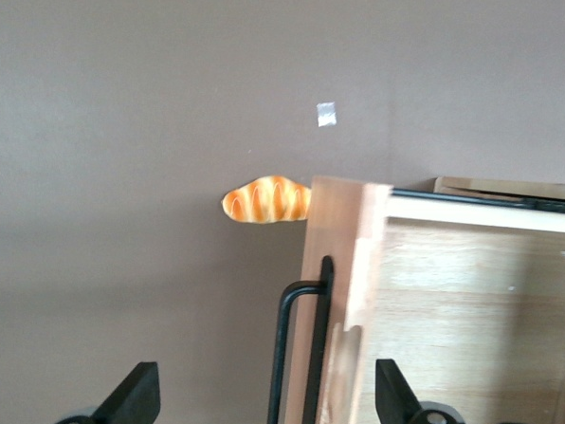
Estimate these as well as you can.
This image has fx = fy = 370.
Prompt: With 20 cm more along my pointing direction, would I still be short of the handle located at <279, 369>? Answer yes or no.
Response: no

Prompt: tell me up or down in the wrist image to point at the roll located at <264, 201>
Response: up

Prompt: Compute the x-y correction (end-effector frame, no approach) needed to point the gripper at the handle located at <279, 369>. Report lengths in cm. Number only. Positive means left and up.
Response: -0.3, -6.8

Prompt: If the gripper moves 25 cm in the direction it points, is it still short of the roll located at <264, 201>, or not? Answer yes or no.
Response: yes

